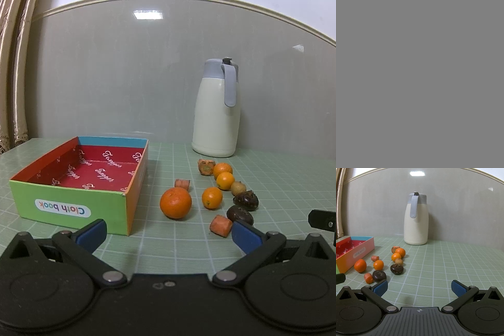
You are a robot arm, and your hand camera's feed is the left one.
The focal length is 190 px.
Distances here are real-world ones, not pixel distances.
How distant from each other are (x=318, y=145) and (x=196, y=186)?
659mm

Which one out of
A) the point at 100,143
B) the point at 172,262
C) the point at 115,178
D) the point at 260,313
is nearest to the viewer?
the point at 260,313

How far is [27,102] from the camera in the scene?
602 mm

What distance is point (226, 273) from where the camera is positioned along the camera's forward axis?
0.193ft

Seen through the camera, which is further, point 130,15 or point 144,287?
point 130,15

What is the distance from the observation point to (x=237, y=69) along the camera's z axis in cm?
44.2

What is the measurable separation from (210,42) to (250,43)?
0.469 ft

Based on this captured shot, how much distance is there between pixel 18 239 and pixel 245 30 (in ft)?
2.467

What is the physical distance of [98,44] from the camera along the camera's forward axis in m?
0.538

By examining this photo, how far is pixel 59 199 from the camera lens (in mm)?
187

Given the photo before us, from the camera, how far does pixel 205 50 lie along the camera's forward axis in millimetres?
538

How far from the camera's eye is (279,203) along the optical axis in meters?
0.293

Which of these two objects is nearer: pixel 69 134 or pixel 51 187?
pixel 51 187

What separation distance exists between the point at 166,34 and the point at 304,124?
1.986 ft

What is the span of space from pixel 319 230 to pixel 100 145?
1.468 ft

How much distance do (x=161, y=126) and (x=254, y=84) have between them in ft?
1.164

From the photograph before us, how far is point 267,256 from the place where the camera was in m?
0.068

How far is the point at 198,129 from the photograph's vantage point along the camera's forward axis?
0.501 m

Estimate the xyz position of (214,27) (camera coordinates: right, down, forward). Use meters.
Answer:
(0.154, -0.476, 0.505)

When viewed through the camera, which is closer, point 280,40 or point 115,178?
point 115,178

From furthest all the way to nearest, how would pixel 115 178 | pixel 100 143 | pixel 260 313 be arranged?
pixel 100 143 → pixel 115 178 → pixel 260 313

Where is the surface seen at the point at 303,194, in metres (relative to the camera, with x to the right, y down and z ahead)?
(0.283, 0.052, 0.326)

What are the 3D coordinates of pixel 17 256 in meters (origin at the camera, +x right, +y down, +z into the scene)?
(-0.074, 0.042, 0.065)
